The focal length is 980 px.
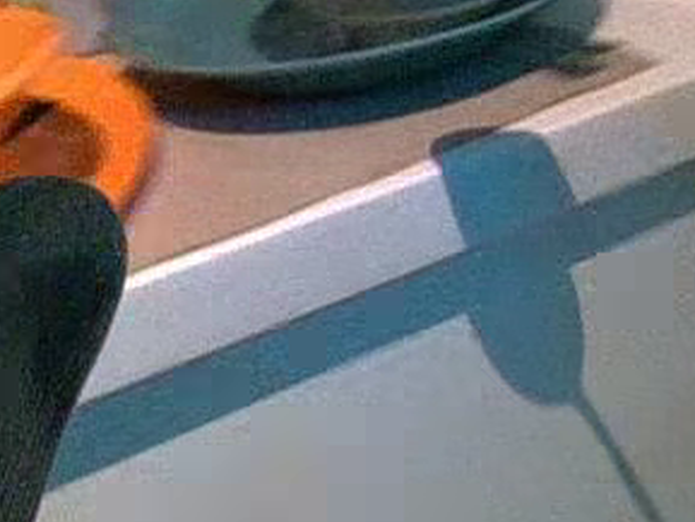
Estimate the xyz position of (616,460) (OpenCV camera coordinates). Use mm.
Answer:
(116, 85, 436)

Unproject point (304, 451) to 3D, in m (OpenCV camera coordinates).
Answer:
(-0.016, 0.068, 0.367)

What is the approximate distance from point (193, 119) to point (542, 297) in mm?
152

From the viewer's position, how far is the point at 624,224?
37.5 centimetres

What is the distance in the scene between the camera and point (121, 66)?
0.453m

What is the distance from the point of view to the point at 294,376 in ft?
1.150

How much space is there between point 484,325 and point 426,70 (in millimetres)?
99

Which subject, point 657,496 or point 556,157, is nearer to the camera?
point 556,157

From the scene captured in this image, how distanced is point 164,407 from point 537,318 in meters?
0.144

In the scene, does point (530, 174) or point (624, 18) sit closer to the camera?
point (530, 174)

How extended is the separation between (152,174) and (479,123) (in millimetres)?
118

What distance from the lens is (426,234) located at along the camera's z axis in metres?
0.325

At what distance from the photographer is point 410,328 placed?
361 millimetres

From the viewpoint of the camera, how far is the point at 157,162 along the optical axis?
357 mm

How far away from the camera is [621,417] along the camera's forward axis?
1.395ft

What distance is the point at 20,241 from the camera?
8.1cm

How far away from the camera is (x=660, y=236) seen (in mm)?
385

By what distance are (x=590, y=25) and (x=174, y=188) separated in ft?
0.608

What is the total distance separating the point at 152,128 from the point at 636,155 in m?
0.175

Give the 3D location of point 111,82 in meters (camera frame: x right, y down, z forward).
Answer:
(-0.094, -0.071, 0.384)
